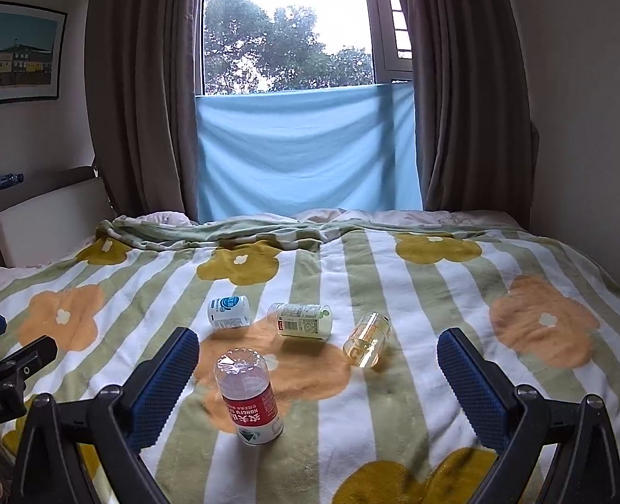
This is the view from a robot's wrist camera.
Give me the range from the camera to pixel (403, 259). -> 68.8 centimeters
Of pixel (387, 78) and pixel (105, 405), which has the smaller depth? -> pixel (105, 405)
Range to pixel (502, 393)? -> 6.4 centimeters
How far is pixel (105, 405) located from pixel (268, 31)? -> 149.6 centimeters
